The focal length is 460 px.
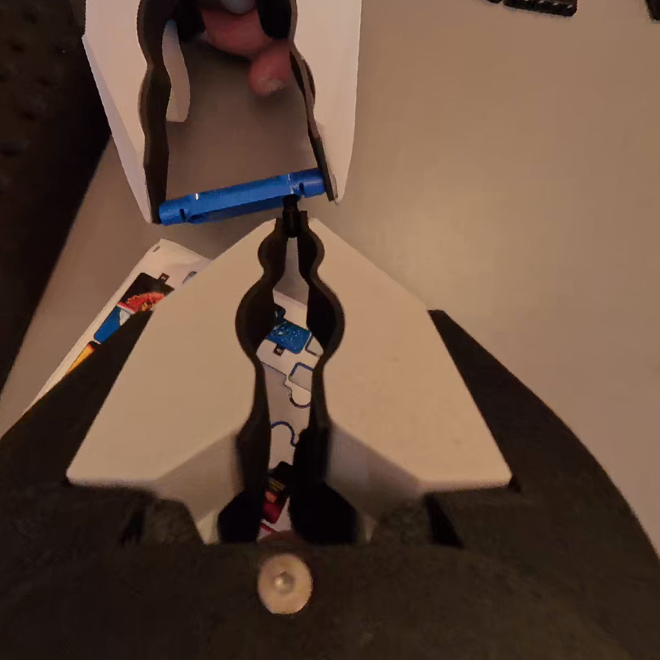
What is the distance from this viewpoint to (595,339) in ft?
0.626

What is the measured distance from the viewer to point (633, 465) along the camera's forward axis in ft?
0.577

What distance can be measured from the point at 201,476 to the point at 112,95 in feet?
0.414

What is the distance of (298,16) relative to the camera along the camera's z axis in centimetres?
12.8

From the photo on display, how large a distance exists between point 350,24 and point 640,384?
0.165 metres

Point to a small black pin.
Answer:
[289,208]

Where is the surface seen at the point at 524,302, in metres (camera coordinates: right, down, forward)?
(0.077, -0.013, 0.194)

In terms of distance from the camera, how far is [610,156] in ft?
0.731

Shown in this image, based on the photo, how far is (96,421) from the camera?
71 mm

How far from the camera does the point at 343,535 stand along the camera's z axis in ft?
0.522

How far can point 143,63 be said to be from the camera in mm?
131

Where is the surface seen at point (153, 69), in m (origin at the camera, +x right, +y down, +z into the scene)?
(-0.057, -0.084, 0.132)

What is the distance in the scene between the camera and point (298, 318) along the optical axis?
184 mm

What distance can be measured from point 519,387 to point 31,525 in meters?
0.075

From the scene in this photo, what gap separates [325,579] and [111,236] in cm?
18.1
